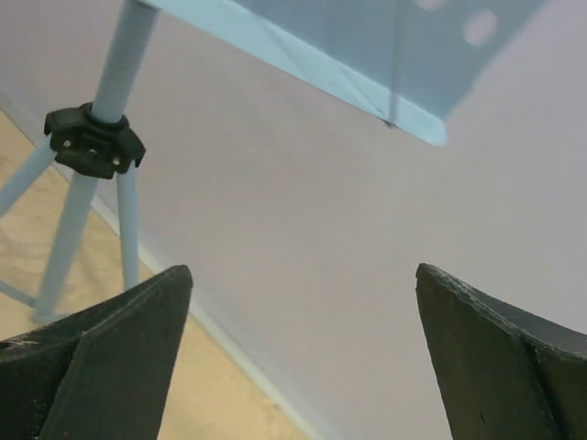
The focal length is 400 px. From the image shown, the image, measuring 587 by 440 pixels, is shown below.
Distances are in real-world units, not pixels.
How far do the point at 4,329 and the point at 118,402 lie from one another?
443 mm

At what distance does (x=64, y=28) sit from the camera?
0.560 m

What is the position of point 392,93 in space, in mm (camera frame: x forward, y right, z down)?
(247, 61, -79)

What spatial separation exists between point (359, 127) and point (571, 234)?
219 millimetres

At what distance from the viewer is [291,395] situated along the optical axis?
56.5cm

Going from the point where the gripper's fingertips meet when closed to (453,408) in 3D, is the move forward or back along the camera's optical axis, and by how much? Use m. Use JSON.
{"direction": "back", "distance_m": 0.037}

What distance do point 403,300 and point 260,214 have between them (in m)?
0.198

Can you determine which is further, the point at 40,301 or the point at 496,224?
the point at 40,301

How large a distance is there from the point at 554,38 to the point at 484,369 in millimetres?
325

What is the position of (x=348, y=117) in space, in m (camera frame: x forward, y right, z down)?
(0.408, 0.056, -0.105)

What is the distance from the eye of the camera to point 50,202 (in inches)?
22.32

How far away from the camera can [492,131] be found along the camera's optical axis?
0.350 meters

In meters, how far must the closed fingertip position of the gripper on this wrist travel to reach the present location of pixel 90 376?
0.081

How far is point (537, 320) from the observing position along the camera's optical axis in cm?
9.2

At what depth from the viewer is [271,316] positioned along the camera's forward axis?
0.545 meters

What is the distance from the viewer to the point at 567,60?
0.309 metres

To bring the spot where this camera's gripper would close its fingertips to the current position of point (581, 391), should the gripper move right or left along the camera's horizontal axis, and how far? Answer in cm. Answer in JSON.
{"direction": "right", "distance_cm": 4.2}

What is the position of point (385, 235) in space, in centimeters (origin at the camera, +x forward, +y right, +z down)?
(42.9, 10.0, 1.6)

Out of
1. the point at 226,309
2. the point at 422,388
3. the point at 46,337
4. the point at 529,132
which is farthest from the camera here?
the point at 226,309

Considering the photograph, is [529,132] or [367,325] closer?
[529,132]

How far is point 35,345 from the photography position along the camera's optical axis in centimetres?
7.6

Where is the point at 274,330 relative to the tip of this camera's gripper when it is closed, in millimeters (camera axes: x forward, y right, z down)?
(403, -28, 125)

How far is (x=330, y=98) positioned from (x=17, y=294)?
41.8cm

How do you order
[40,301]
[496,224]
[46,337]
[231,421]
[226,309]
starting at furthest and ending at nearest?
[226,309] → [231,421] → [40,301] → [496,224] → [46,337]

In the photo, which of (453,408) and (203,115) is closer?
(453,408)

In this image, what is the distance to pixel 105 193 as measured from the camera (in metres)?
0.618

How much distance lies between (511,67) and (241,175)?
306 mm
